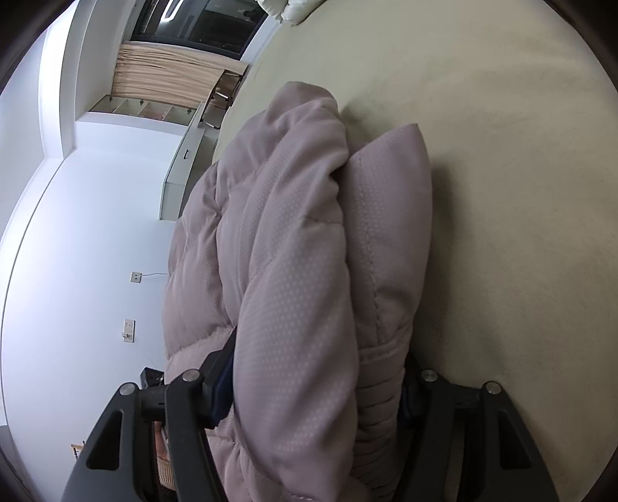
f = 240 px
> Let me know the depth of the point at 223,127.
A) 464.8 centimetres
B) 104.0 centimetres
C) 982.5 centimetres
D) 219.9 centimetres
B
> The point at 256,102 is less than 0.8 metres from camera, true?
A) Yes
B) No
A
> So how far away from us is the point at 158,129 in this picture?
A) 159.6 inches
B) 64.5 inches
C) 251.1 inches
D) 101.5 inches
B
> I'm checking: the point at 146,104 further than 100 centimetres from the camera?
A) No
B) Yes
B
